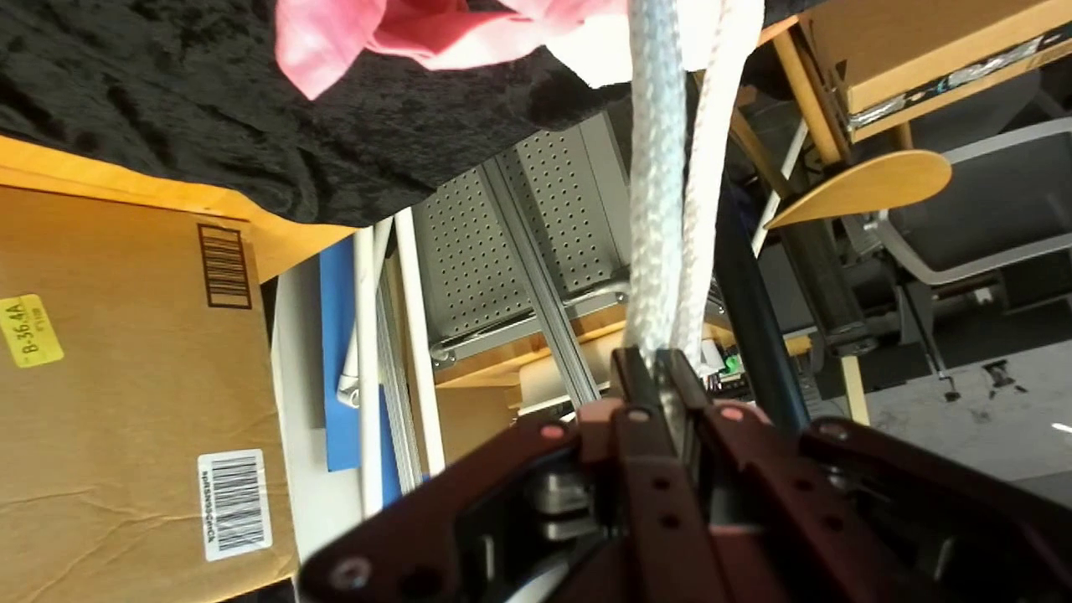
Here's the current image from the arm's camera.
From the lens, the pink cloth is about 26.8 centimeters away.
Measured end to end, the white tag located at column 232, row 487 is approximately 7.7 centimeters.
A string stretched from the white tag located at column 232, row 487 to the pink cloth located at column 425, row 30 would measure 38.3 centimeters.
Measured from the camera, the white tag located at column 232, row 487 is 47.6 centimeters away.
